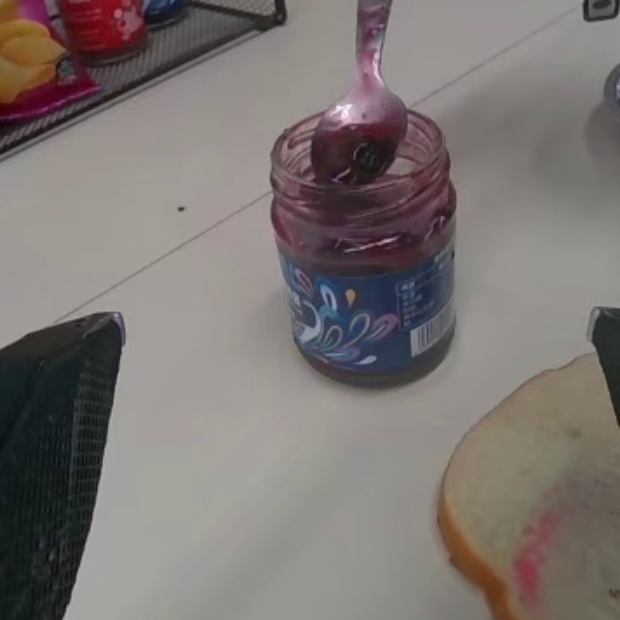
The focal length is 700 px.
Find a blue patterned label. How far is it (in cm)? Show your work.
Pixel: (366, 323)
Edge pixels: (292, 317), (452, 304)
Apparent size = √((452 - 292)² + (317 - 304)²) = 161 px
Physical size ≈ 5.3 cm
Depth = focal length · physical size / apparent size = 700 · 5.3 / 161 = 23.0 cm
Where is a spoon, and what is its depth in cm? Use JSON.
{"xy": [359, 134], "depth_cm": 20.5}
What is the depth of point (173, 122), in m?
0.424
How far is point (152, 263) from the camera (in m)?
0.317
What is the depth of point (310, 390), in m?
0.246
